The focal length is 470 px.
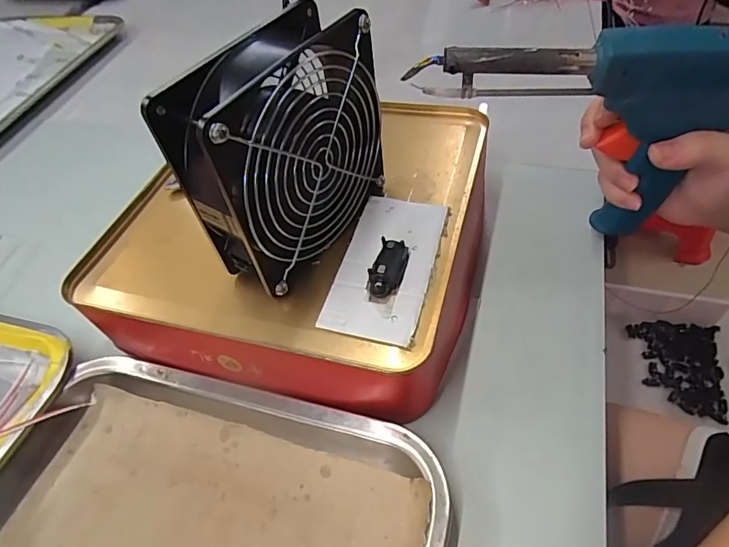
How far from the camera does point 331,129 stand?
25.1 centimetres

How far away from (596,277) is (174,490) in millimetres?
305

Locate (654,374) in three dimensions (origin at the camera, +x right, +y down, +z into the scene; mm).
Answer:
(654, 227, 1024)

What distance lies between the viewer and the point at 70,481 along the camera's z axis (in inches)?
11.22

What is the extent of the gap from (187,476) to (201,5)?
769 millimetres

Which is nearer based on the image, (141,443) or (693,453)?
(141,443)

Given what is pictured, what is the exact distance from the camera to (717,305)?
3.321ft

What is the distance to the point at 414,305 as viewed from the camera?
26.0cm

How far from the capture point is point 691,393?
3.235 feet

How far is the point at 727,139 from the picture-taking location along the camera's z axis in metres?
0.25

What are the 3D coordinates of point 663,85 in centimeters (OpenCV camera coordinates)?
(15.7, -9.9, 23.6)

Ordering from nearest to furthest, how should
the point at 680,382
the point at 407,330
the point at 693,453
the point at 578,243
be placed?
the point at 407,330 < the point at 578,243 < the point at 693,453 < the point at 680,382

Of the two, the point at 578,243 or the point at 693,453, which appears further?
the point at 693,453

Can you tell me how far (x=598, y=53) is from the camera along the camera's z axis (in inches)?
9.26

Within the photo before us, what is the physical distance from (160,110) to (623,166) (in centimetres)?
26.8

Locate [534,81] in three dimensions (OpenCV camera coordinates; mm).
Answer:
(95, -107, 255)

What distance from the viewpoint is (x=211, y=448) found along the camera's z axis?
285 millimetres

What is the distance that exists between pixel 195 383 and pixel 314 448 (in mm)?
85

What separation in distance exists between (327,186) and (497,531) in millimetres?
207

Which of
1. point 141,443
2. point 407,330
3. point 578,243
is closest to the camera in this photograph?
point 407,330

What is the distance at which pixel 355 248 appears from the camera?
0.965 feet

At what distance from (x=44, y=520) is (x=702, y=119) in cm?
43.0

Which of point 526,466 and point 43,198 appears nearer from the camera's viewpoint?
point 526,466
